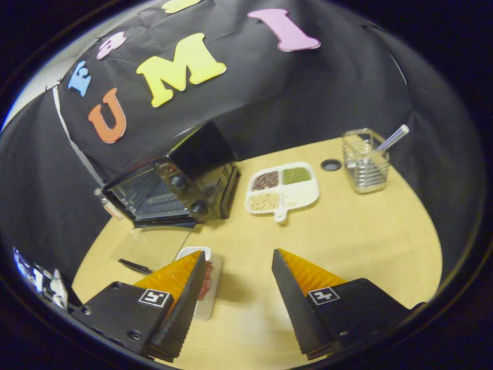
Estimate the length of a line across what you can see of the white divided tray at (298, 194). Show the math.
True size ≈ 16.0 cm
Edges: (245, 202), (317, 184)
Size in the image = √((317 − 245)² + (202 − 184)²) = 74 px
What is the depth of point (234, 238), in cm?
30.5
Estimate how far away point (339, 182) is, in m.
0.310
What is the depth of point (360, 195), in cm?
25.7
